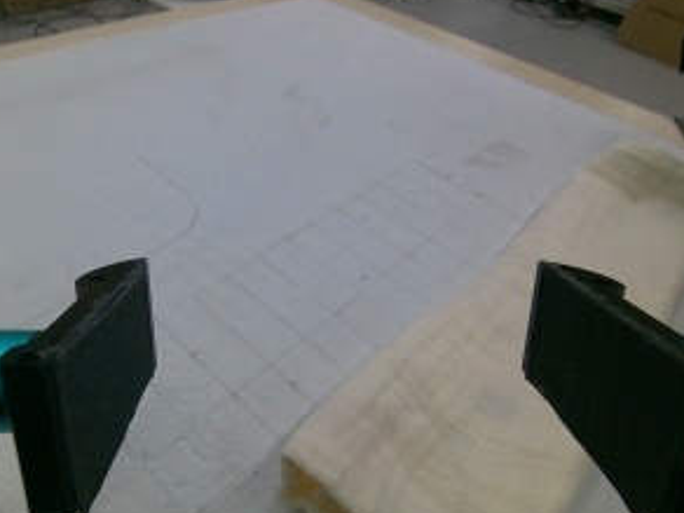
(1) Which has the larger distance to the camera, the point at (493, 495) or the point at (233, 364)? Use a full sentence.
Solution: Of the point at (493, 495) and the point at (233, 364), the more distant from the viewpoint is the point at (233, 364).
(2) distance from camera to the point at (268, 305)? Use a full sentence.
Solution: The picture puts the point at (268, 305) at a depth of 0.220m.
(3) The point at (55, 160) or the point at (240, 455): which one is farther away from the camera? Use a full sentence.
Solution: Depth comparison of the point at (55, 160) and the point at (240, 455): the farther is the point at (55, 160).
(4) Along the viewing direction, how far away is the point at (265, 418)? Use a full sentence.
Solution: The camera sees the point at (265, 418) at a depth of 0.181m.
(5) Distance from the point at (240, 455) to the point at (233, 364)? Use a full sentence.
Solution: The point at (233, 364) and the point at (240, 455) sit about 0.037m from each other.
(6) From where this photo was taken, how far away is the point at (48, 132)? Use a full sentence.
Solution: Relative to the camera, the point at (48, 132) sits at a depth of 0.284m.
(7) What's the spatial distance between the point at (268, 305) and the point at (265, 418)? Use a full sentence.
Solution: The point at (268, 305) and the point at (265, 418) sit about 0.054m from each other.
